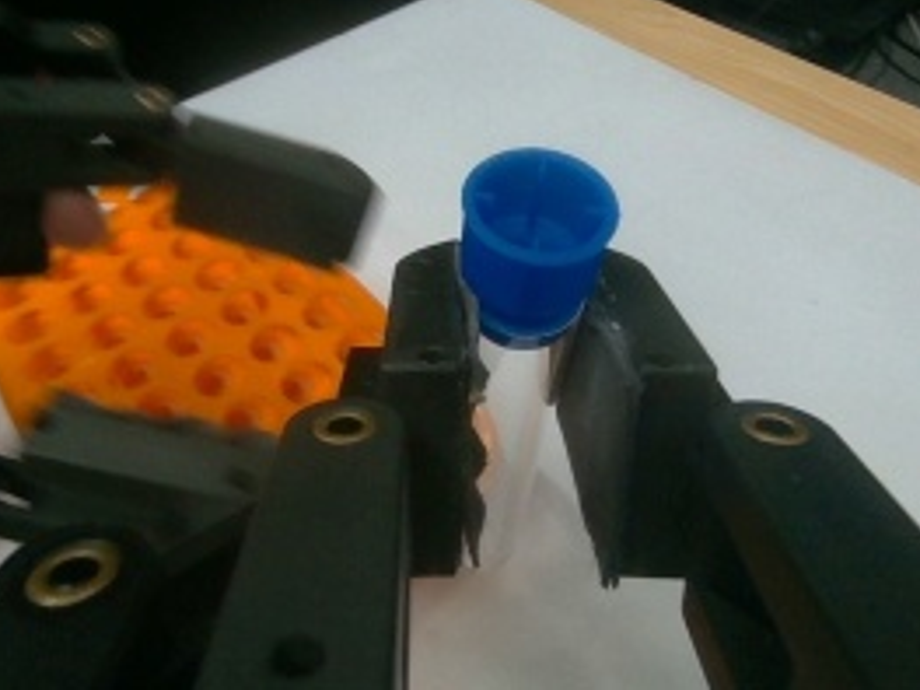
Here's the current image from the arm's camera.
**Question:** What is the length of the blue cap at its widest or tallest, whichever is longer, in cm? Roughly is fine.
**Answer:** 2

